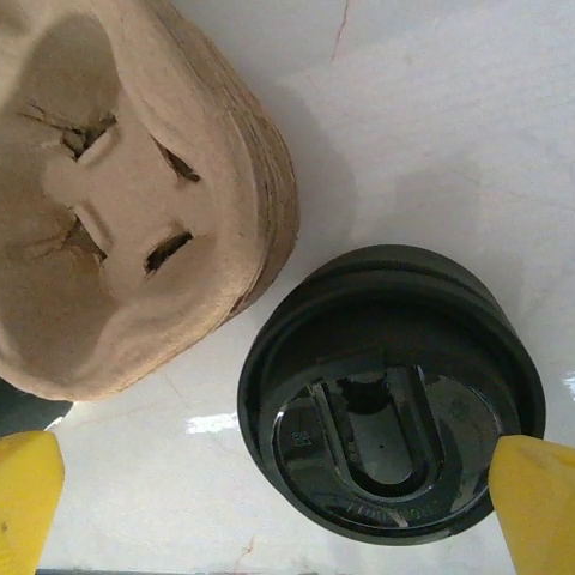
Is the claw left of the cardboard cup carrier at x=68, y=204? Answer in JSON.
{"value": false}
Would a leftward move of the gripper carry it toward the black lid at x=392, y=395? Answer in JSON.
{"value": false}
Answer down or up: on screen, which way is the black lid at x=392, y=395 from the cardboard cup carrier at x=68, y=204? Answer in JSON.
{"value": "down"}
